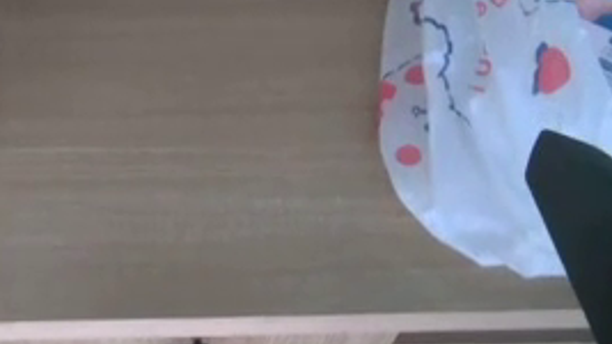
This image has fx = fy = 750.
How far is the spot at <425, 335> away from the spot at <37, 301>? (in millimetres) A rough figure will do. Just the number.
280
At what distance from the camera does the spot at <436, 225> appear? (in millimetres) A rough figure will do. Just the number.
502
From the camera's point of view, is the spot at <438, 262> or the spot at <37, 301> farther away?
spot at <438, 262>
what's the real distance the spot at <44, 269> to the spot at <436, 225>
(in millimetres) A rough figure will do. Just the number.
249
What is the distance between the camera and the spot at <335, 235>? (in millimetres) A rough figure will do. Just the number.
516
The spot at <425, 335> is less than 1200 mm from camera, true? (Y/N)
Y.
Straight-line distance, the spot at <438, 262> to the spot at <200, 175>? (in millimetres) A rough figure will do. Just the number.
167
